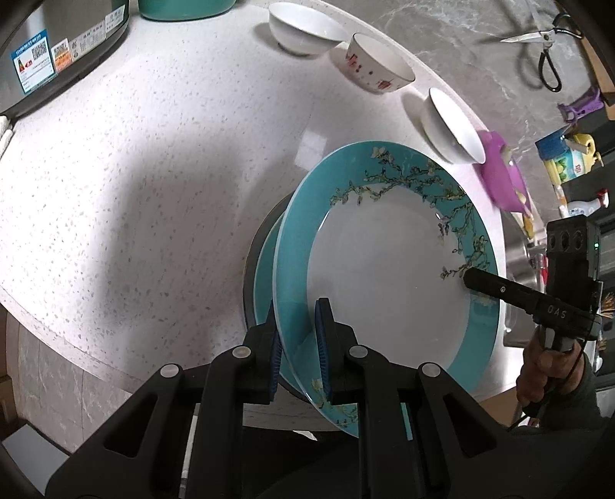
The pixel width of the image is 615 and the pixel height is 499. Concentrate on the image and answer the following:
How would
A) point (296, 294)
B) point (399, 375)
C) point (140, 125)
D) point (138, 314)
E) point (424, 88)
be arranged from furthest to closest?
point (424, 88) > point (140, 125) > point (138, 314) > point (296, 294) > point (399, 375)

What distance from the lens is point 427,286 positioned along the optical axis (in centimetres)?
17.0

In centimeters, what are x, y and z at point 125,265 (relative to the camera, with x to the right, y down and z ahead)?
(-13.5, 1.1, 14.4)

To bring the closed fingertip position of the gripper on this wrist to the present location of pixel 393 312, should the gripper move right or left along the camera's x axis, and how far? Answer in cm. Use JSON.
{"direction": "right", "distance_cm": 6.3}

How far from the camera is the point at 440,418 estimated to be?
44 mm

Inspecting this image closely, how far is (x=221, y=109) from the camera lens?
20.2 cm

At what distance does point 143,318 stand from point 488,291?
27.5 centimetres

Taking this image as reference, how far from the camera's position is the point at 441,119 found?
0.295 meters

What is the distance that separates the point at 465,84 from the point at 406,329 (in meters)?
0.545

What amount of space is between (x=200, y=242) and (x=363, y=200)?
0.413 ft

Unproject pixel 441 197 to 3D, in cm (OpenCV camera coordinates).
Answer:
(11.9, -4.6, 17.7)

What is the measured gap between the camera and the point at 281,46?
0.260 m

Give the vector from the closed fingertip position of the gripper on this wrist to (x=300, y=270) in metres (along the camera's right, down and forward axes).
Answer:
(-0.002, -0.024, -0.002)

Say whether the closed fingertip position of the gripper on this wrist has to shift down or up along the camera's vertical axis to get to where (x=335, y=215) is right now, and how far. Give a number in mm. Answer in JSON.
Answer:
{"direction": "up", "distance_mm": 58}

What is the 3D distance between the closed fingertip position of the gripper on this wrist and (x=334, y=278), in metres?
0.030

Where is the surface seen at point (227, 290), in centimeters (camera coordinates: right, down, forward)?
(-5.7, 3.0, 17.2)

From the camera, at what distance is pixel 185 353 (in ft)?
0.488

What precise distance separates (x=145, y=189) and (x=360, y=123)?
26.1cm

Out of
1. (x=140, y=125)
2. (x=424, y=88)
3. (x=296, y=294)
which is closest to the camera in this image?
(x=296, y=294)

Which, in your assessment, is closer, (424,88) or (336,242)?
(336,242)

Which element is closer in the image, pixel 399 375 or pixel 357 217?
pixel 399 375

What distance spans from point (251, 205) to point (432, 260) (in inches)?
6.24

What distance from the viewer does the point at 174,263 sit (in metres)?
0.161

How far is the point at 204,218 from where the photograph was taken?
0.579 ft

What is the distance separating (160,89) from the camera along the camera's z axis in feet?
0.587

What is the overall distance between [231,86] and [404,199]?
21.9 centimetres

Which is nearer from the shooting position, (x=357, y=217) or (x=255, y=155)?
(x=357, y=217)
